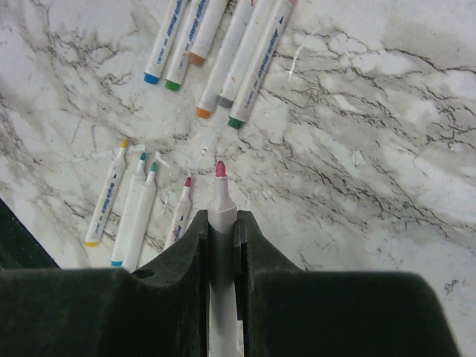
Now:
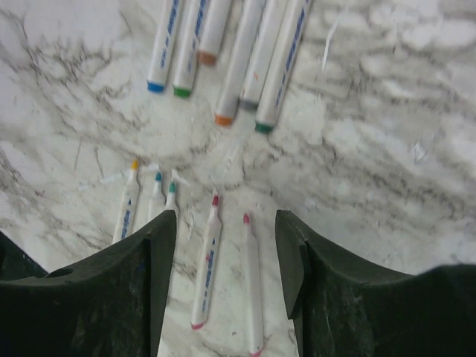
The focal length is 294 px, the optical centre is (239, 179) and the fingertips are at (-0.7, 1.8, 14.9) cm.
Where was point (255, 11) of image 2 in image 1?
[239, 27]
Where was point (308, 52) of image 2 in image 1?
[279, 65]
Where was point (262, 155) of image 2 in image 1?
[232, 147]
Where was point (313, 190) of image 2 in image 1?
[271, 181]
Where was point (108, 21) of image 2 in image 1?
[120, 19]
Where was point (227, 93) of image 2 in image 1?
[209, 90]
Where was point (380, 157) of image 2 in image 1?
[327, 159]
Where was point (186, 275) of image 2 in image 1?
[155, 248]
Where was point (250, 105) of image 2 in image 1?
[226, 102]
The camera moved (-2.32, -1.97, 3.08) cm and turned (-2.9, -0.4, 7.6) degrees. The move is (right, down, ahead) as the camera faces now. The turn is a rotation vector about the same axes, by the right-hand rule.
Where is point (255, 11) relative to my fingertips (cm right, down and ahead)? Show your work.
Same point in image 1: (239, 27)
Lens distortion: small
With the camera's turn undone = (239, 27) rotated by (2.9, 0.4, -7.6) degrees = (219, 9)
Disparity in x = 219 - 255 = -36 px
Pixels from centre = 219 - 239 = -20 px
Depth = (focal length × move right - pixels from centre × move ahead) / disparity = (294 × (-2.32) - (-20) × 3.08) / (-36) = (-682.08 - (-61.6)) / (-36) = -620.48 / (-36) = 17.2 cm
Right of the camera ≈ 1.0 cm
Down from the camera ≈ -10.0 cm
Offset = (right, down, depth) - fingertips = (1.0, -10.0, 17.2) - (-0.7, 1.8, 14.9) = (1.7, -11.8, 2.3) cm
Between the fingers? no
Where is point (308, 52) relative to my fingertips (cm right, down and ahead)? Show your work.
Same point in image 1: (279, 65)
Lens distortion: small
With the camera's turn undone = (279, 65) rotated by (2.9, 0.4, -7.6) degrees = (265, 43)
Disparity in x = 265 - 308 = -43 px
Pixels from centre = 265 - 239 = 26 px
Depth = (focal length × move right - pixels from centre × move ahead) / disparity = (294 × (-2.32) - 26 × 3.08) / (-43) = (-682.08 - 80.08) / (-43) = -762.16 / (-43) = 17.7 cm
Right of the camera = (x - centre x) × depth / focal length = (308 - 239) × 17.7 / 294 = 4.2 cm
Down from the camera = (y - centre y) × depth / focal length = (52 - 179) × 17.7 / 294 = -7.6 cm
Offset = (right, down, depth) - fingertips = (4.2, -7.6, 17.7) - (-0.7, 1.8, 14.9) = (4.9, -9.4, 2.8) cm
Between the fingers? no
